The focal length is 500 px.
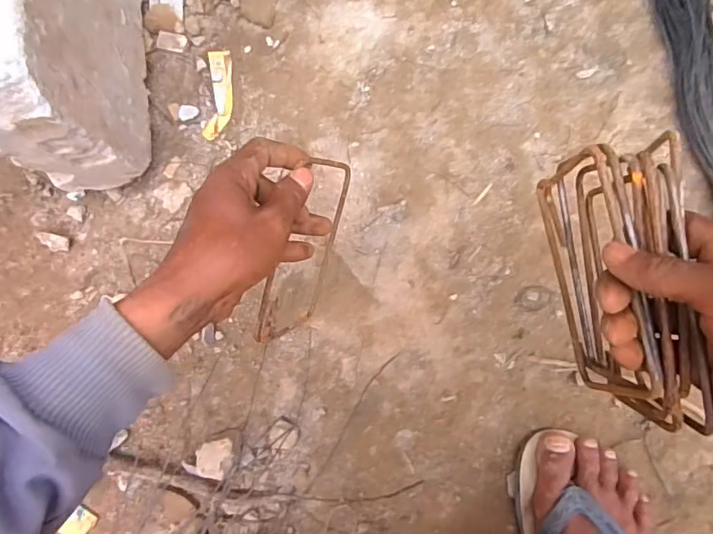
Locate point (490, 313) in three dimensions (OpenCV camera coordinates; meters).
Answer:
(0.139, 0.048, 0.523)

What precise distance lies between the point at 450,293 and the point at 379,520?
0.796ft

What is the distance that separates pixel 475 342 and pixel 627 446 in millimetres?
172

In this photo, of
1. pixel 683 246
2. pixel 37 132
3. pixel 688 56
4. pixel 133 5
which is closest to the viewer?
pixel 683 246

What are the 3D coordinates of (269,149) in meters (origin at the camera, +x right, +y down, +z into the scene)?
(-0.060, -0.082, 0.348)

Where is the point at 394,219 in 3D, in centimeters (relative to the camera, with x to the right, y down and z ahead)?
(4.1, -5.0, 53.7)

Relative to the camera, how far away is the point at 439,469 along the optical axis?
51.1 cm

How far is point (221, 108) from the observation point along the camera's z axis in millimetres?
580

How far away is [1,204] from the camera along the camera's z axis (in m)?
0.585

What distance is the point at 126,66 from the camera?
0.522 metres

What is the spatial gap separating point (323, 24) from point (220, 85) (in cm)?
13.8

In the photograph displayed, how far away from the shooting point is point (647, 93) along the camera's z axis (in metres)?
0.531

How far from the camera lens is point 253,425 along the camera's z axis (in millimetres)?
535

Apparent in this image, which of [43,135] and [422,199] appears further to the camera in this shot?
[422,199]

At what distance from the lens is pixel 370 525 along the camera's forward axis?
511mm

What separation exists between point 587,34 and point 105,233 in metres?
0.586

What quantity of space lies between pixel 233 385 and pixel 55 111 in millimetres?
310

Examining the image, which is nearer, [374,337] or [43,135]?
[43,135]

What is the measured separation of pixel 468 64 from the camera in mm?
554

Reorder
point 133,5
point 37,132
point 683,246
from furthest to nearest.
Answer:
point 133,5 > point 37,132 > point 683,246

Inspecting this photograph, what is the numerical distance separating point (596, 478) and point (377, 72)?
1.525 feet

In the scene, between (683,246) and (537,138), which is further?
(537,138)

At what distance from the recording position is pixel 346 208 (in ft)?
1.758
